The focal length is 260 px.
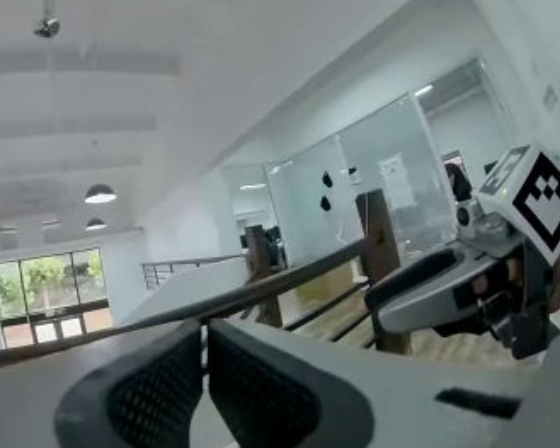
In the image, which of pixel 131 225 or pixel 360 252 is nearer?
pixel 360 252

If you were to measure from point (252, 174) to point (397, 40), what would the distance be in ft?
11.489

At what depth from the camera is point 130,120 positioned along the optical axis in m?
3.983

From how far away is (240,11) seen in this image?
2156 mm

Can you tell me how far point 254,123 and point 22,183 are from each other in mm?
5631

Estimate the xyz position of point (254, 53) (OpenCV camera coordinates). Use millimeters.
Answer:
(-171, -1655, 2205)

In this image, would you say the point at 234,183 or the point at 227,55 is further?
the point at 234,183

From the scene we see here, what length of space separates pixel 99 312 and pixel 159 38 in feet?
22.184

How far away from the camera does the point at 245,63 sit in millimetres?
2321

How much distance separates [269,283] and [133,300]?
6536 millimetres

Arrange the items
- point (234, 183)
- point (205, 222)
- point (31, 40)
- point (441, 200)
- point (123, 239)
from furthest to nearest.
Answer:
point (123, 239) > point (234, 183) > point (205, 222) > point (441, 200) > point (31, 40)

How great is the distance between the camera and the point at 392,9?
1.315m

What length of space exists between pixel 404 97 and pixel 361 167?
3.869ft

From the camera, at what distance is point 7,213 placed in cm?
418.0

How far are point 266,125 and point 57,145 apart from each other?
422.8cm

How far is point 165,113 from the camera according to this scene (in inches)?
154.40

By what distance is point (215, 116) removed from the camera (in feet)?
9.535

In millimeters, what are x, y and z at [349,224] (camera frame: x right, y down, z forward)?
(1152, 8, 4384)

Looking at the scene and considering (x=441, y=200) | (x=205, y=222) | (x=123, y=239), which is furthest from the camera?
(x=123, y=239)

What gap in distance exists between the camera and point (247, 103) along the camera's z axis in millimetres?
2455

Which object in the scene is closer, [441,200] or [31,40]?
[31,40]

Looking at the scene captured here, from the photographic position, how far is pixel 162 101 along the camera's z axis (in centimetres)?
386.2

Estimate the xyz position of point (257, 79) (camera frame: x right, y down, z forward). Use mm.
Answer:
(-158, -1395, 2270)
